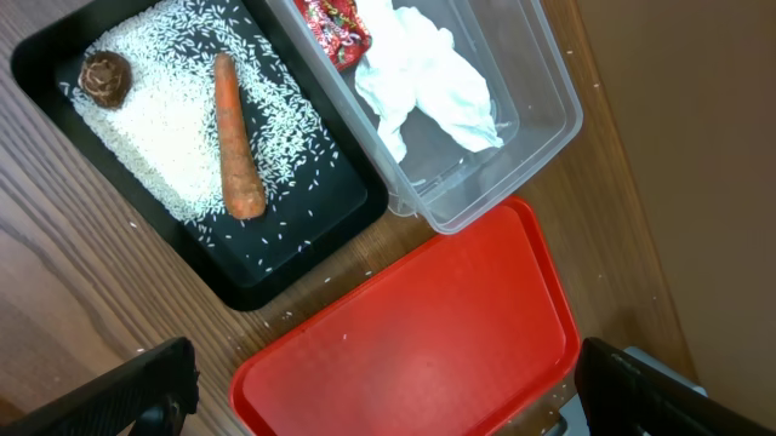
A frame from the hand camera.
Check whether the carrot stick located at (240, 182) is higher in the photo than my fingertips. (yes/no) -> Yes
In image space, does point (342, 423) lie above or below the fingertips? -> Below
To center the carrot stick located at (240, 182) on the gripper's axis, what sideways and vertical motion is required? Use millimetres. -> Left: 130 mm, down: 49 mm
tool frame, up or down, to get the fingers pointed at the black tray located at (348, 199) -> Down
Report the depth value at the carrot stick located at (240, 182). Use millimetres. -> 342 mm
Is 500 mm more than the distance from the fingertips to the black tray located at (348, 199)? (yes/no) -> Yes
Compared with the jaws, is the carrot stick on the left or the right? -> Left
